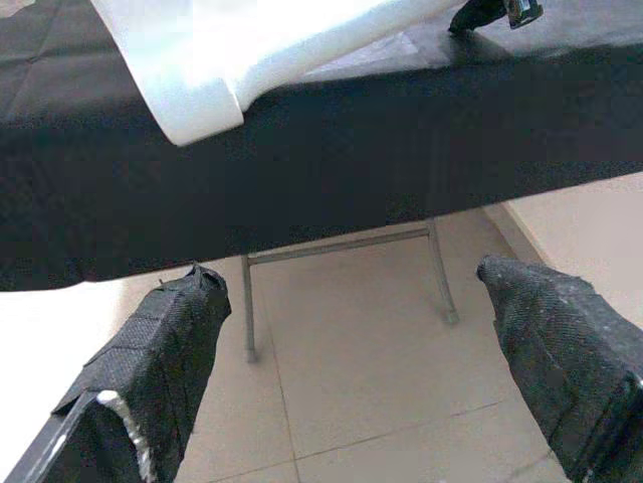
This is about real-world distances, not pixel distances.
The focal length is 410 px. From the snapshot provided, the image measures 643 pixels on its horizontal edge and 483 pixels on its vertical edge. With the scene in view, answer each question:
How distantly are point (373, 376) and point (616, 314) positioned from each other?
0.81 metres

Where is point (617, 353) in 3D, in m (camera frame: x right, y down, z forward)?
(0.044, 0.017, 0.061)

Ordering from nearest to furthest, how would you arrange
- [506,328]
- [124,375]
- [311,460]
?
[124,375], [506,328], [311,460]

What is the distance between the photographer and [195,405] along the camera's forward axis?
8.0 centimetres

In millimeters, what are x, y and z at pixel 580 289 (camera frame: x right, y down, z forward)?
(48, 9, 76)

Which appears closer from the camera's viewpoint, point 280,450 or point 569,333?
point 569,333

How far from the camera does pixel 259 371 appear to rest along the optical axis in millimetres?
844

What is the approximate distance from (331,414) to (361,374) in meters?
0.10

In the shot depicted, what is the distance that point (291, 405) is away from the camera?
809 mm

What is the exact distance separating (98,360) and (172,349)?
0.45 inches

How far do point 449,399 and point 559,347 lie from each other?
0.81 metres

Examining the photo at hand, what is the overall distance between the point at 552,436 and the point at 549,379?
0.01 m

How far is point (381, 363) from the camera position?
2.758 feet

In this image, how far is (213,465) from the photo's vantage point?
75.7cm

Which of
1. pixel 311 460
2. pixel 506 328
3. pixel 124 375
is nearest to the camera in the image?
pixel 124 375

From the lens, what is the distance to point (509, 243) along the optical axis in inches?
39.95

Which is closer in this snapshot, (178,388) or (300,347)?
(178,388)

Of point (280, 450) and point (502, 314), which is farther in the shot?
point (280, 450)

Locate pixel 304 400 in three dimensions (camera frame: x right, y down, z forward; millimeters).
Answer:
(-40, 321, 813)

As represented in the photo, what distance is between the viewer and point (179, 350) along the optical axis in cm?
7.2

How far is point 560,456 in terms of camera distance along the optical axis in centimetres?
7.3

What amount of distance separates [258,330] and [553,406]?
0.86 meters

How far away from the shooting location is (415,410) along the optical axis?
31.28 inches
